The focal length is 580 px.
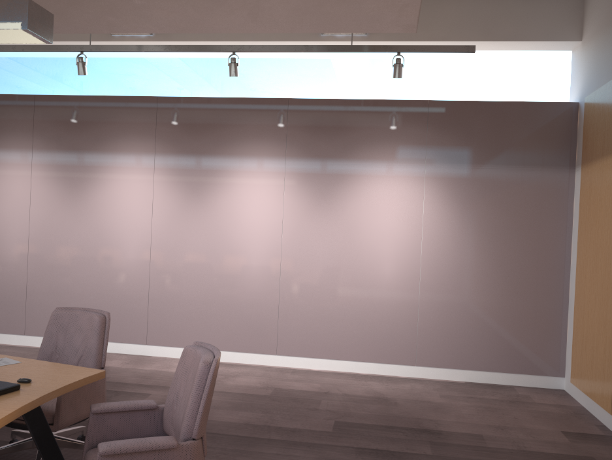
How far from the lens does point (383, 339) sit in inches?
252

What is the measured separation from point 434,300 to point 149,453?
438 cm

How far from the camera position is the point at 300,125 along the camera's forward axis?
6.54m

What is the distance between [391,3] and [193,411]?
285cm

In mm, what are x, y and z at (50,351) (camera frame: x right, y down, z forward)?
(-1725, 816, 3889)

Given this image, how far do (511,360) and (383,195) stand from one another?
2.25m

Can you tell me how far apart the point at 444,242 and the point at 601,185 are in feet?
5.40

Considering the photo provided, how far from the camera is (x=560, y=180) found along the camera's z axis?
6.17 metres

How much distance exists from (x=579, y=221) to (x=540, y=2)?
2.36 metres

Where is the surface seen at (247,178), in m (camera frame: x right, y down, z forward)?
(-0.67, -0.58, 6.63)

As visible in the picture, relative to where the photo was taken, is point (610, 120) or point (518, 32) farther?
point (518, 32)

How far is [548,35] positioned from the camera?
6.20 metres

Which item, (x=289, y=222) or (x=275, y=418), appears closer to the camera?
(x=275, y=418)

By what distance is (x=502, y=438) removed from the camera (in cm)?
456

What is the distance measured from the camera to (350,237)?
6.46 meters

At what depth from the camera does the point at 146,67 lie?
23.4 feet

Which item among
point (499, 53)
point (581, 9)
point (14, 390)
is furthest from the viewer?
point (499, 53)

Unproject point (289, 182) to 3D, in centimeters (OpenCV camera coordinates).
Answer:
(-19, -54, 656)

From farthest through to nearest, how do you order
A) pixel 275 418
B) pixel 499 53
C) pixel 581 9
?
1. pixel 499 53
2. pixel 581 9
3. pixel 275 418

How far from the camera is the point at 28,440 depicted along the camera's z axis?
360cm

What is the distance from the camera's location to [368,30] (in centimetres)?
440

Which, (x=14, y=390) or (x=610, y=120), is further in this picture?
(x=610, y=120)

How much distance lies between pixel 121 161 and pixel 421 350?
4.08 meters
